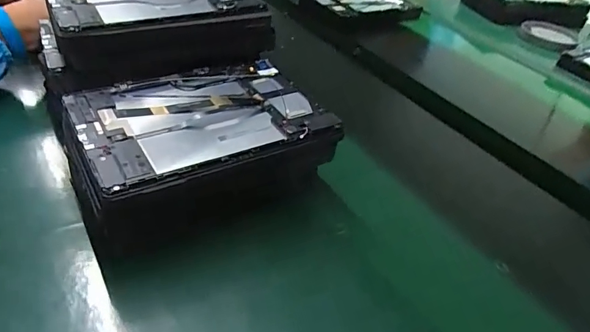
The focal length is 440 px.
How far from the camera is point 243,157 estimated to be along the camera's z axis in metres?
0.39

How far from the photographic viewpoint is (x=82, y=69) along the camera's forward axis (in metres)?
0.43

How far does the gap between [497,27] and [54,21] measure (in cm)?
107.7

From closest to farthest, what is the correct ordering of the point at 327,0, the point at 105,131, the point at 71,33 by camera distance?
the point at 105,131, the point at 71,33, the point at 327,0

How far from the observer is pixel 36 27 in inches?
21.42

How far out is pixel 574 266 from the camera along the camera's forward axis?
0.77m

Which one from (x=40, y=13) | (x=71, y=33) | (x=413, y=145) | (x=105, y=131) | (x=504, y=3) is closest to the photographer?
(x=105, y=131)

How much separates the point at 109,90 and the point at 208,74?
0.360ft

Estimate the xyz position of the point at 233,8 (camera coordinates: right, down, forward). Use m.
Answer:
(-0.077, -0.191, 0.517)

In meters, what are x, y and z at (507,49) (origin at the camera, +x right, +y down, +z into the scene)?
(0.504, -0.287, 1.141)

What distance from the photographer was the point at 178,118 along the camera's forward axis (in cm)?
40.7

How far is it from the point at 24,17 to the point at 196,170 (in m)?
0.41

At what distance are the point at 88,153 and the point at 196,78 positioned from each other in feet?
0.54

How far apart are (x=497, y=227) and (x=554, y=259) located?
0.09 m

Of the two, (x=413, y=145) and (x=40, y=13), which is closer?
(x=40, y=13)

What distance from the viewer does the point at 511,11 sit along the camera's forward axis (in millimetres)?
1173

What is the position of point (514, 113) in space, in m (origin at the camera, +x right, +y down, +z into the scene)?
(0.499, -0.125, 1.100)

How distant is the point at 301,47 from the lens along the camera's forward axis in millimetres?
618

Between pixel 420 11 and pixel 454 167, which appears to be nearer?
pixel 454 167

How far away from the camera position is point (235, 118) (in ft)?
1.42

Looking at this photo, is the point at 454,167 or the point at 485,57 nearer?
the point at 454,167

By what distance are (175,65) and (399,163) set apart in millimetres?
486

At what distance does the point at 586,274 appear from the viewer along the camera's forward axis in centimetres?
75.7
